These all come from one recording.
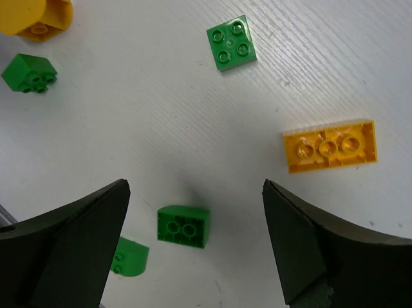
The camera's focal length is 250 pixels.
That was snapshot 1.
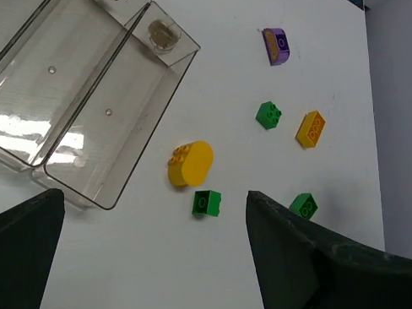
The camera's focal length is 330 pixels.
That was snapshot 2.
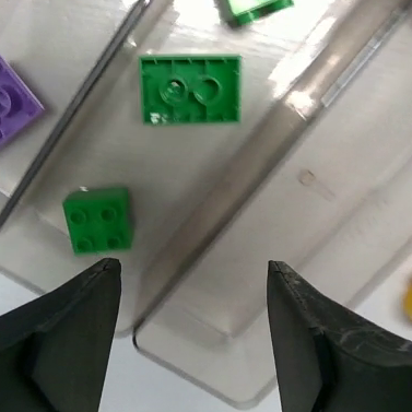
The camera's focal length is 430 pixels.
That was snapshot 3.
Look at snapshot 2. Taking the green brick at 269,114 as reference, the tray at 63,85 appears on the left side in the photo.
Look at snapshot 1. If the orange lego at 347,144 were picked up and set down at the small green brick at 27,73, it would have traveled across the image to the left.
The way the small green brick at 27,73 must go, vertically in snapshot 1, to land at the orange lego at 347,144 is down.
